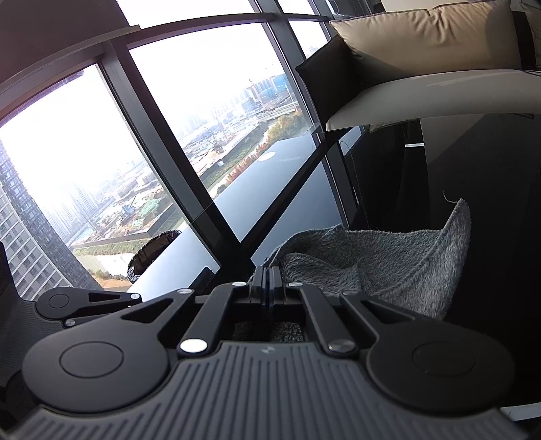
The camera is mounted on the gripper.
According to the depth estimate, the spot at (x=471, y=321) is 0.11 m from the camera.
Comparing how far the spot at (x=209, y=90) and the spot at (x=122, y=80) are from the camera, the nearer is the spot at (x=122, y=80).
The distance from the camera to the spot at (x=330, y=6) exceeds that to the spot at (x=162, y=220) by 1.35 m.
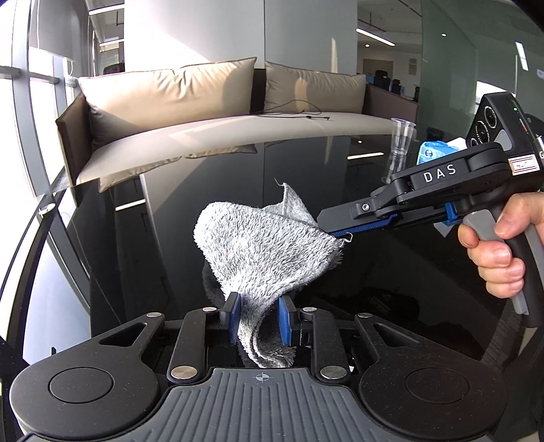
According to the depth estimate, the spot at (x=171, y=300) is 0.21 m from the camera.
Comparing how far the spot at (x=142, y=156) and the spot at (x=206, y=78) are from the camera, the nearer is the spot at (x=142, y=156).
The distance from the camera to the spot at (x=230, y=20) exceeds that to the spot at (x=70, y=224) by 0.91 m.
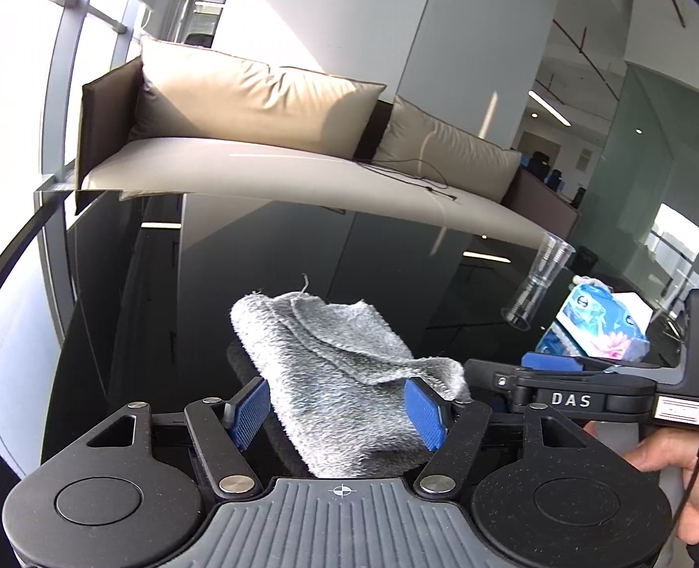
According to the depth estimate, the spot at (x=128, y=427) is 0.08 m from the camera.
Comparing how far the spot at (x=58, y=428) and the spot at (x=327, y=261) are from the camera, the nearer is the spot at (x=58, y=428).
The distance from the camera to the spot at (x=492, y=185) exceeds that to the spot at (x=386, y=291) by 1.42 m.
